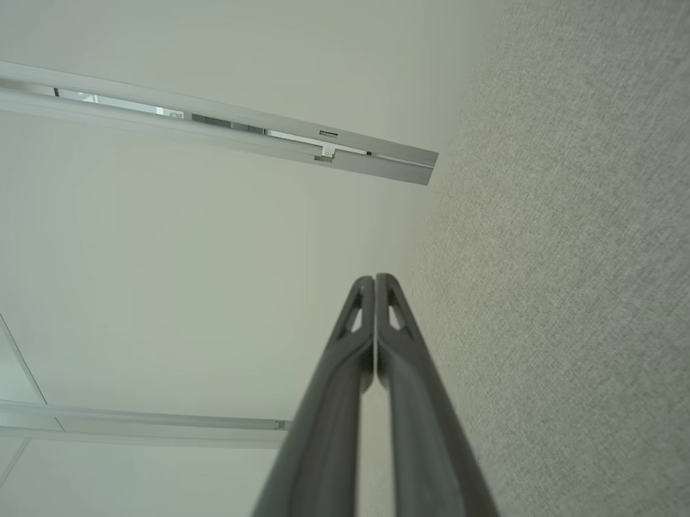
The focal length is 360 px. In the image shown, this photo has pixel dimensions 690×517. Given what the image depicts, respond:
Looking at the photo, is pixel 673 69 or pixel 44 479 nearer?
pixel 673 69

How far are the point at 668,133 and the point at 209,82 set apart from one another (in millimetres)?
678

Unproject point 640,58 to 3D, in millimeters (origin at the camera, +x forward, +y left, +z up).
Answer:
(154, -138, 94)

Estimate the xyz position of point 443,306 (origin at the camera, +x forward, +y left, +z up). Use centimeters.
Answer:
(31.3, -8.8, -4.3)

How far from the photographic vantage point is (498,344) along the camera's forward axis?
23.0 cm

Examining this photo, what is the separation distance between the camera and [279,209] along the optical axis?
2.567 ft

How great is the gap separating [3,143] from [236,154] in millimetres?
448

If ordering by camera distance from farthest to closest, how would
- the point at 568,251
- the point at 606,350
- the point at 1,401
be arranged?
the point at 1,401 → the point at 568,251 → the point at 606,350

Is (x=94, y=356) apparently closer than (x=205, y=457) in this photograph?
Yes

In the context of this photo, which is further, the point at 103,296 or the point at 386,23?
the point at 103,296

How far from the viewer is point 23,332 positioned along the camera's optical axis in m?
0.96

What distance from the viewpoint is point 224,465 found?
116.7cm

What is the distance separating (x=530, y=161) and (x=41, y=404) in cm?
151.7

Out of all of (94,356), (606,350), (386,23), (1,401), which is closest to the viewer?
(606,350)

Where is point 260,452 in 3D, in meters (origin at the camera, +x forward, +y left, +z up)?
(1.228, 0.289, -0.667)

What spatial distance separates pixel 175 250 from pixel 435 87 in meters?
0.66

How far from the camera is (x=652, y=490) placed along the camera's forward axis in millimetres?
130

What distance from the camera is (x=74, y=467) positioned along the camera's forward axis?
111.3 cm

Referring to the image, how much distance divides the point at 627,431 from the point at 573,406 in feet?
0.09

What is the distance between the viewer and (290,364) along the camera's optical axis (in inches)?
42.44

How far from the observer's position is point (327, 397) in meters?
0.07

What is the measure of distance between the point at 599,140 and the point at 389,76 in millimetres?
533

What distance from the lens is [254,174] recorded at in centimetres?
73.5
